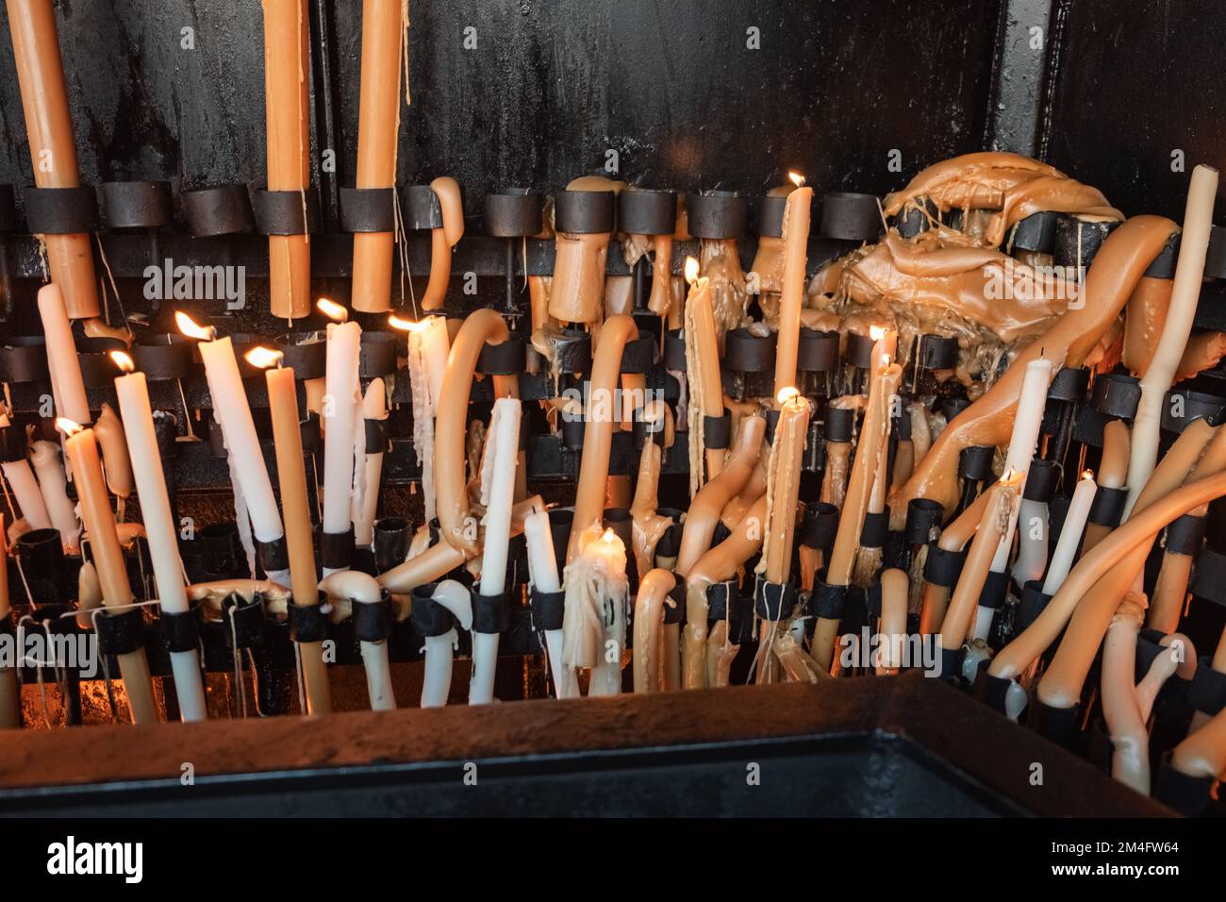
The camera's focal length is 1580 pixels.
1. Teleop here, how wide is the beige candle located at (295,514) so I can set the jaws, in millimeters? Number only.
17
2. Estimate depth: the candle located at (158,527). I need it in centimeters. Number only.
107.1
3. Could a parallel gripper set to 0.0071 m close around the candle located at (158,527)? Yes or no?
no
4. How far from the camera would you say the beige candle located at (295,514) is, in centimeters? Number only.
107.4
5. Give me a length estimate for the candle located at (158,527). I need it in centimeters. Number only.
25.4
